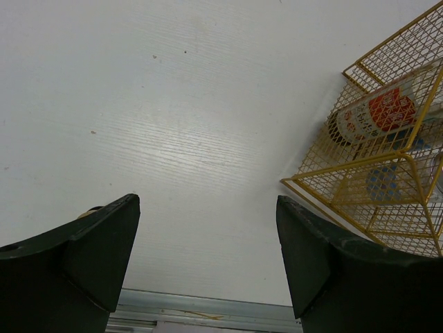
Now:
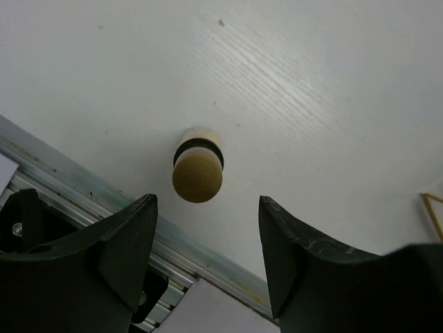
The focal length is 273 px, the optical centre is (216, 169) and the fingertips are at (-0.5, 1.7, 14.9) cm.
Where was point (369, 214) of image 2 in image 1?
[256, 209]
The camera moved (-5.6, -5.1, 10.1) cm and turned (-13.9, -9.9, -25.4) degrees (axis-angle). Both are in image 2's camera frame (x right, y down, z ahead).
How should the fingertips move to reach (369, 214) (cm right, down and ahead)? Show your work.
In image 1: (256, 209)
Lens distortion: small
With the camera's turn undone = (256, 209) rotated by (13.9, 9.9, 25.4) degrees = (296, 169)
Disparity in x = 296 - 369 = -73 px
Pixels from centre = 296 - 216 = 80 px
Depth = (focal length * move right - pixels from centre * move ahead) / disparity = (273 * (-5.6) - 80 * 10.1) / (-73) = (-1528.8 - 808) / (-73) = -2336.8 / (-73) = 32.0 cm
Right of the camera ≈ 18.2 cm
Down from the camera ≈ 5.4 cm
From the fingertips = (right, down, depth) - fingertips = (18.2, 5.4, 32.0) - (-0.5, 1.7, 14.9) = (18.7, 3.7, 17.1) cm
Between the fingers? no
